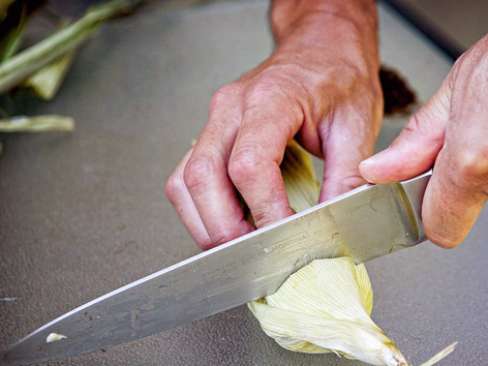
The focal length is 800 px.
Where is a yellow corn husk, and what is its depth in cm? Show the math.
Position in the image: (327, 295)
Edge pixels: (285, 150), (362, 361)
Span in the image = √((362 − 285)² + (361 − 150)²) = 225 px
Actual span ≈ 12.0 cm
Distance = focal length × actual span ÷ span in the image = 800 × 12.0 ÷ 225 = 42.7 cm
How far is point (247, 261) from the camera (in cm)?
42.6
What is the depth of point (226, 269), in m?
0.424
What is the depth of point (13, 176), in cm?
58.8
